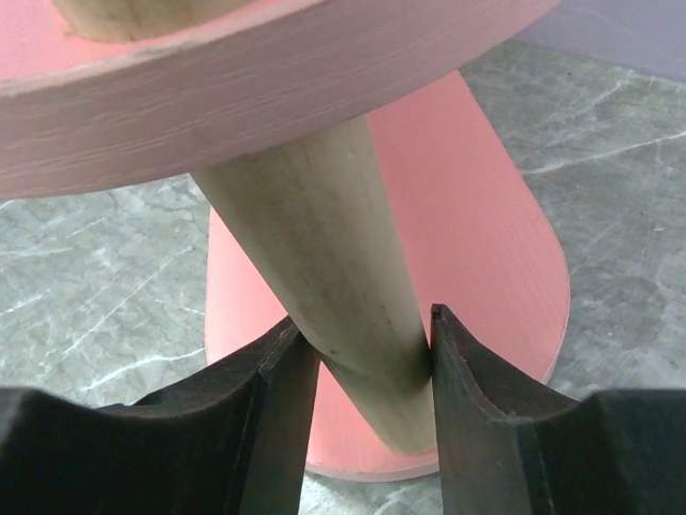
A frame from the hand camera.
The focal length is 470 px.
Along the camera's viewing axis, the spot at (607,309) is 21.7 centimeters out.
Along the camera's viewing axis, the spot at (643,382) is 19.2 centimeters out.
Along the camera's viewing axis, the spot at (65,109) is 5.3 centimeters out.
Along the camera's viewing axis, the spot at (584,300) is 22.3 centimeters out.
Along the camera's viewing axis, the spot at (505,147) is 30.2 centimeters out.
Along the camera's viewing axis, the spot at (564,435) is 3.8 centimeters out.
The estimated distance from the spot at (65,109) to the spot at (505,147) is 29.2 centimeters.
